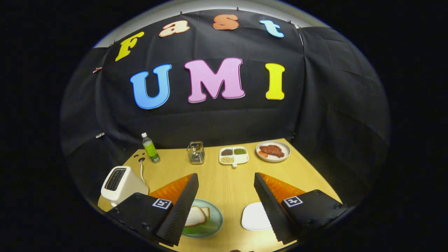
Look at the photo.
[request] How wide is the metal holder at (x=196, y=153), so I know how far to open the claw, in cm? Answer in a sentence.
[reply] The width of the metal holder at (x=196, y=153) is 9.2 cm.
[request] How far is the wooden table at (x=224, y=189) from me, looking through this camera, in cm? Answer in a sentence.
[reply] Relative to the camera, the wooden table at (x=224, y=189) sits at a depth of 41.4 cm.
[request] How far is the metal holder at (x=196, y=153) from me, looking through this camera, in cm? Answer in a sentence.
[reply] Along the camera's viewing axis, the metal holder at (x=196, y=153) is 58.1 cm out.
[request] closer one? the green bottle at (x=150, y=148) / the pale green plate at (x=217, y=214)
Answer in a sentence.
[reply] Looking at the green bottle at (x=150, y=148) and the pale green plate at (x=217, y=214), what sits nearer the lens is the pale green plate.
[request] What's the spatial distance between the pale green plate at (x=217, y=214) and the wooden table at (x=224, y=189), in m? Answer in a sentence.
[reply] The 3D distance between the pale green plate at (x=217, y=214) and the wooden table at (x=224, y=189) comes to 0.142 m.
